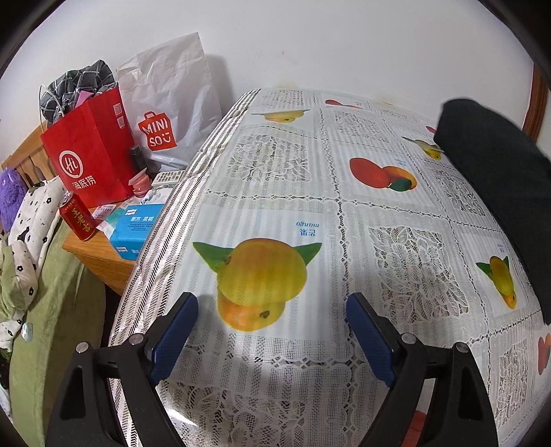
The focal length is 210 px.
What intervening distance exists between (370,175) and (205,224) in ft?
0.535

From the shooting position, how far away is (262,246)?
14.6cm

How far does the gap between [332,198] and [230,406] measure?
167mm

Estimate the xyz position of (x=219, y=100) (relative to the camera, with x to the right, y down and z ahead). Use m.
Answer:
(-0.136, -0.359, 0.456)

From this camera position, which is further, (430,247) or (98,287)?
(98,287)

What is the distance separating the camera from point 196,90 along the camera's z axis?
0.364 m

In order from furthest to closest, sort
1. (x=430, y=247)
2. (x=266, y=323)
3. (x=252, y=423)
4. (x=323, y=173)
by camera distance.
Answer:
1. (x=323, y=173)
2. (x=430, y=247)
3. (x=266, y=323)
4. (x=252, y=423)

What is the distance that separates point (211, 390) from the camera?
90 mm

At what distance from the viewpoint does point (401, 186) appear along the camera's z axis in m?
0.182

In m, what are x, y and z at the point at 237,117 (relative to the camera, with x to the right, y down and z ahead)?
(-0.053, -0.190, 0.290)

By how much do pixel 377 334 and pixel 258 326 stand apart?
6.5 centimetres

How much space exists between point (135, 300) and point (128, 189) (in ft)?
1.413

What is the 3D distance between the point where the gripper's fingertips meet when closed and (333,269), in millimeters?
44

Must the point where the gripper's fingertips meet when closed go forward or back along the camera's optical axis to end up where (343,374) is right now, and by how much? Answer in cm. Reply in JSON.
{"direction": "back", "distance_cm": 3.6}

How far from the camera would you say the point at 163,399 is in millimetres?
84

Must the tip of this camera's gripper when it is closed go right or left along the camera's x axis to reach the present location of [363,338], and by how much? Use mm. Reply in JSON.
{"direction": "right", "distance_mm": 43}

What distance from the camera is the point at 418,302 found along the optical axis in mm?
115

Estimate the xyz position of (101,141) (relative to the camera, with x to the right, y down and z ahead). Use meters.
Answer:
(-0.370, -0.215, 0.316)

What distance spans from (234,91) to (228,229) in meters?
0.463

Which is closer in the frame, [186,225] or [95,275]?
[186,225]

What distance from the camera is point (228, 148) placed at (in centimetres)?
22.8

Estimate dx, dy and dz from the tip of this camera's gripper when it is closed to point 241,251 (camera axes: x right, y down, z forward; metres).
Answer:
(-0.020, -0.027, 0.013)

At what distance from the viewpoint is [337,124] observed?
0.268 m

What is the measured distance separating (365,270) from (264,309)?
2.77 inches

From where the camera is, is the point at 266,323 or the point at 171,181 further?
the point at 171,181

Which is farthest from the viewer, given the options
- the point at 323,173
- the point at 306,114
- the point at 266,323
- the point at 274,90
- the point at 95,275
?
the point at 95,275

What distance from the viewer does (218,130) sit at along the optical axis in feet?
0.880
